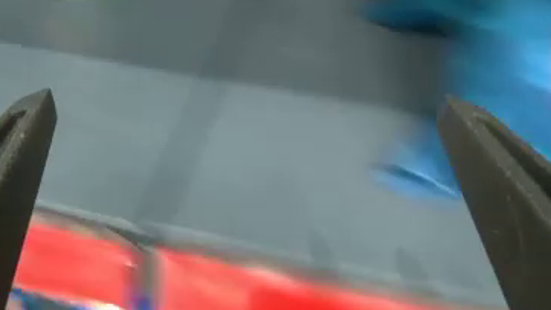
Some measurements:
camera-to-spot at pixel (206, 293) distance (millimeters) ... 244
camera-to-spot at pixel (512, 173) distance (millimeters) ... 100
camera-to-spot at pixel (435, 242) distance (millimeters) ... 245
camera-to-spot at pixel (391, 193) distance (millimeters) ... 262
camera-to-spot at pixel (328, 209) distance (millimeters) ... 253
